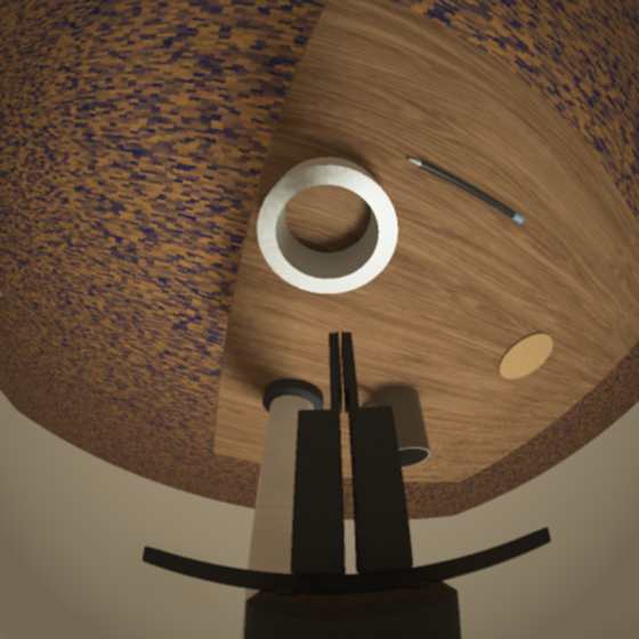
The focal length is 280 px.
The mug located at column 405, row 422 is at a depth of 0.337 metres.
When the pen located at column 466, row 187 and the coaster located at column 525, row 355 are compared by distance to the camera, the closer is the pen.
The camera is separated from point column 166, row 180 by 0.781 metres.
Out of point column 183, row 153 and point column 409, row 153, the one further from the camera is point column 183, row 153.
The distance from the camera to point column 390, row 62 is 0.146 metres.
